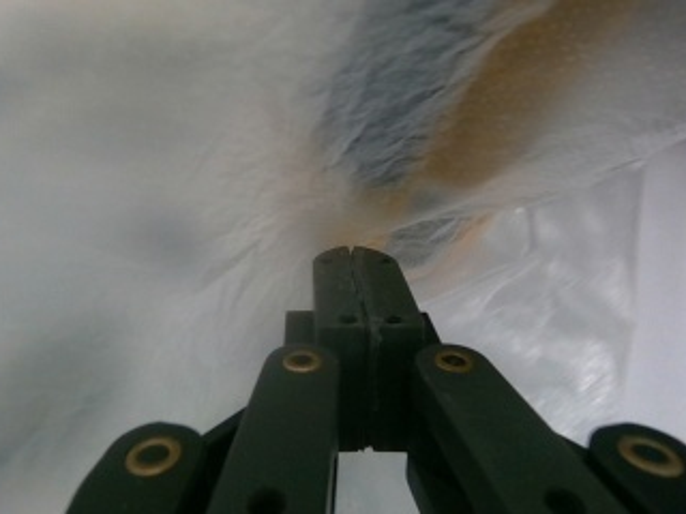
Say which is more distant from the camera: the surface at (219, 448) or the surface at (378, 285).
It would be the surface at (378, 285).
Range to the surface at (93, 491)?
It's 1.9 in away.
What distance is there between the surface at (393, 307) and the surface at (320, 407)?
approx 1.1 in
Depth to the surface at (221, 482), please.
That's 1.9 in.
